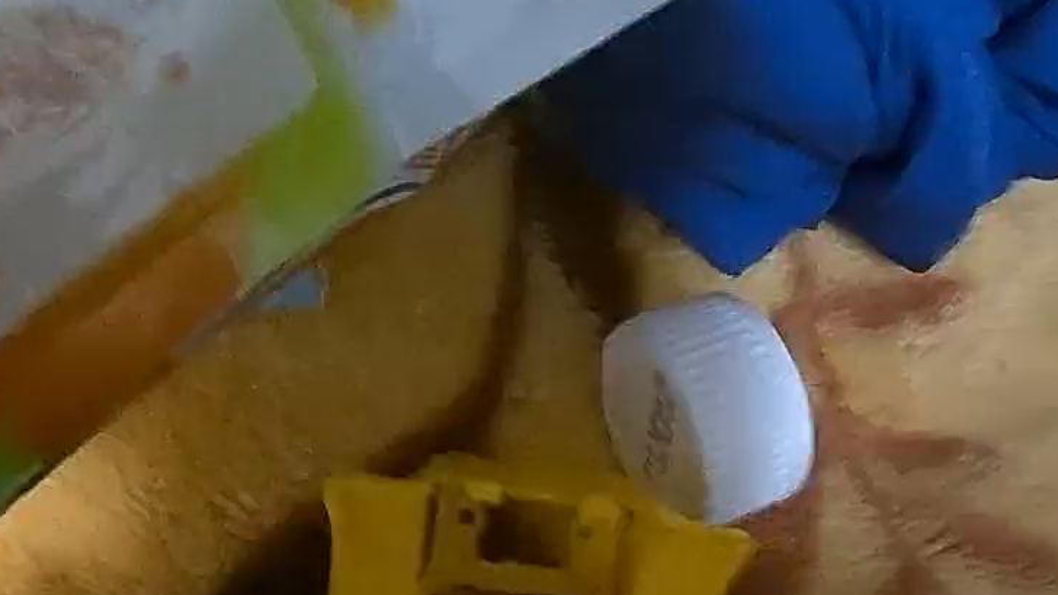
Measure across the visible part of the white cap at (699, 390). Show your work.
True size ≈ 2.9 cm
Endpoints: (665, 304), (749, 515)
Size in pixels = √((749 - 665)² + (515 - 304)²) = 227 px
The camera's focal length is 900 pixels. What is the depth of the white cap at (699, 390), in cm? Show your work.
Distance from the camera = focal length × true size / size in pixels = 900 × 2.9 / 227 = 11.5 cm
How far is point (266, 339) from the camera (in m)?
0.138
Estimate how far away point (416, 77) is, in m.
0.078
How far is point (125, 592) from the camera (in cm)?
12.0
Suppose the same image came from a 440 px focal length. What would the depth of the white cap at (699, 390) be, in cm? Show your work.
Distance from the camera = focal length × true size / size in pixels = 440 × 2.9 / 227 = 5.6 cm
